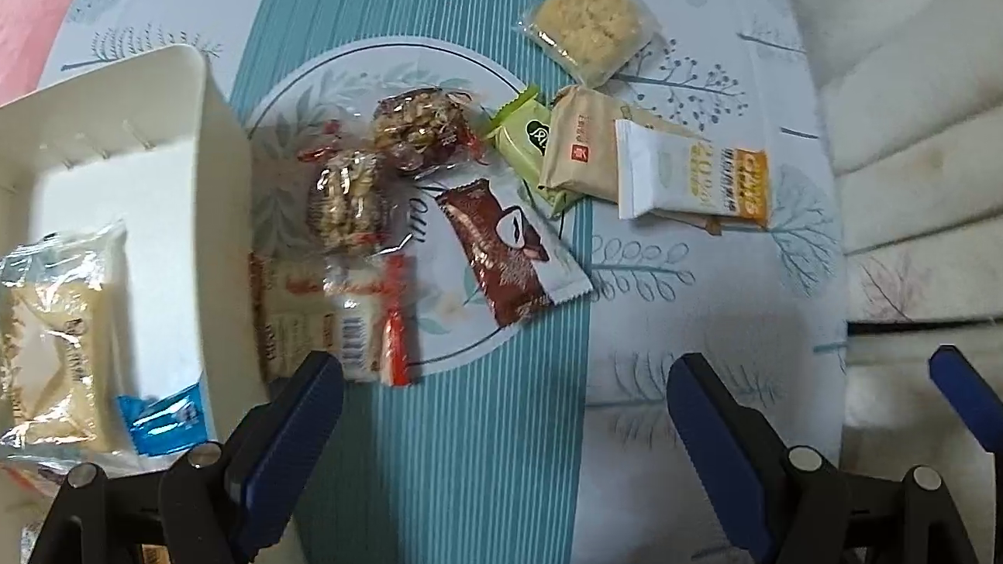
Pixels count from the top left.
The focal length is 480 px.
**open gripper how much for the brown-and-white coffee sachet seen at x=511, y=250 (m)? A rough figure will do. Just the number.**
0.05

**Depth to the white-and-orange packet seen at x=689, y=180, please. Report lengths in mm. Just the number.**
253

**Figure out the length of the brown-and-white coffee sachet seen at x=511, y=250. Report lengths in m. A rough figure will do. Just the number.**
0.08

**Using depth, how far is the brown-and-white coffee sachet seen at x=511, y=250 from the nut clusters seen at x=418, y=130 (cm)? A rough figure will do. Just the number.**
8

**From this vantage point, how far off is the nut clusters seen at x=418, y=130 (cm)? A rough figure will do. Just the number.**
24

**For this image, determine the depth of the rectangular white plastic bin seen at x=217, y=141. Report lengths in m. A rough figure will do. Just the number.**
0.19

